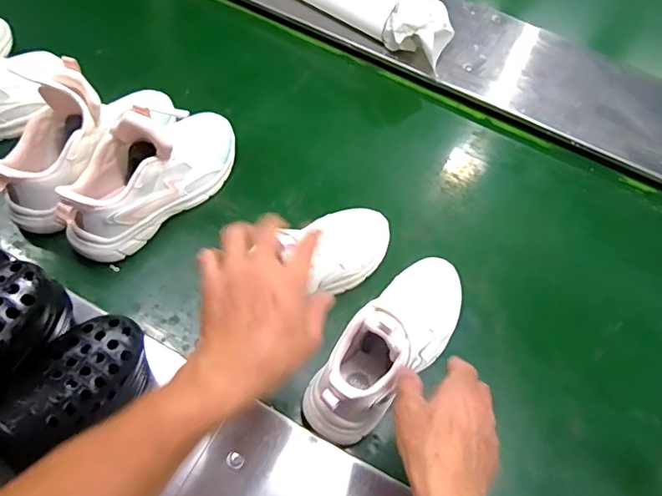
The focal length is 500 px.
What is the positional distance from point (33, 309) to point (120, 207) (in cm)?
16.3

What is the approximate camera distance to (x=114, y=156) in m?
0.595

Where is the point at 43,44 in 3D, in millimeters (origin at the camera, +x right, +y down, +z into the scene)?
(-442, -312, 770)

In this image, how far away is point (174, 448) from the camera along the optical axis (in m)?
0.323

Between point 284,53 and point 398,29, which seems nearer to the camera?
point 398,29

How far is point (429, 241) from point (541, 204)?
203 mm

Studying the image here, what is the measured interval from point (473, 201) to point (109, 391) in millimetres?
529

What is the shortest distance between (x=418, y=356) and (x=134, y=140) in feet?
1.303

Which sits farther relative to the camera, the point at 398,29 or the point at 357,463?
the point at 398,29

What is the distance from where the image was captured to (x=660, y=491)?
54.3 centimetres

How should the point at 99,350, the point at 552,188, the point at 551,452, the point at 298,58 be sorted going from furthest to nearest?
the point at 298,58
the point at 552,188
the point at 551,452
the point at 99,350

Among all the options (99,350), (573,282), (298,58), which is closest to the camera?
(99,350)

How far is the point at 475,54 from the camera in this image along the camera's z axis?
857 millimetres

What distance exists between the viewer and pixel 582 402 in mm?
591

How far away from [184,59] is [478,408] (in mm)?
727

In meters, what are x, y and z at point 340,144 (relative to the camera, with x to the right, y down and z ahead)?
(0.014, -0.154, 0.743)

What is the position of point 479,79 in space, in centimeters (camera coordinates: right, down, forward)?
(24.4, -27.7, 82.5)

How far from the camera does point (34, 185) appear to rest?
56.7 centimetres

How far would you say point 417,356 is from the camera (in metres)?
0.523

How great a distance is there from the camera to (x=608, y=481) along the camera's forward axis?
1.773ft

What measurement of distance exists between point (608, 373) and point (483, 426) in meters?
0.301

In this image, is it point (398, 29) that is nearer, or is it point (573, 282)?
point (573, 282)

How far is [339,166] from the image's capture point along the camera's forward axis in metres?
0.721
